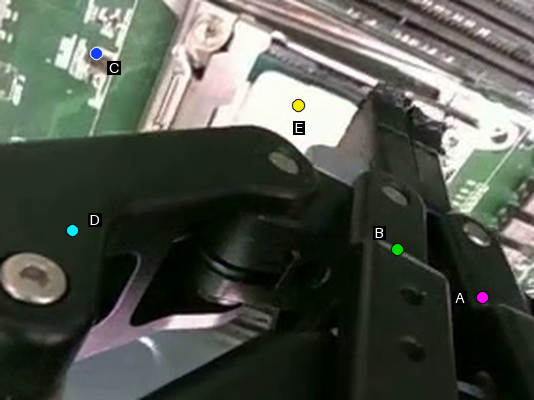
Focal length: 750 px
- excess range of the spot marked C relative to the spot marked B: 9.6 centimetres
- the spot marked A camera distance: 10.5 centimetres
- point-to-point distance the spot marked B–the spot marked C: 12.3 centimetres
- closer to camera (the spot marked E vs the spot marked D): The spot marked D
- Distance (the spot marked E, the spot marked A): 9.9 centimetres
